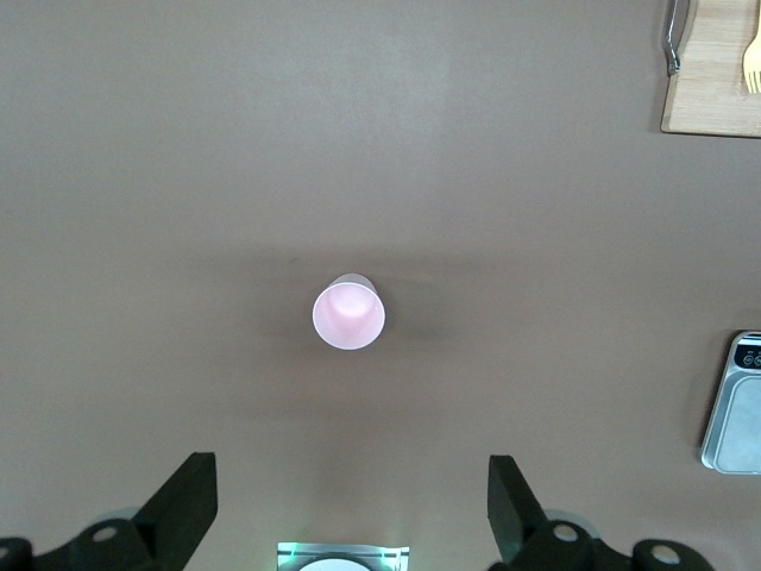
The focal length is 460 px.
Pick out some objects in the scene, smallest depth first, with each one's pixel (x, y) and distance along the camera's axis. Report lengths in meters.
- wooden tray: [709, 94]; 0.513 m
- pink cup: [350, 313]; 0.549 m
- silver kitchen scale: [731, 444]; 0.607 m

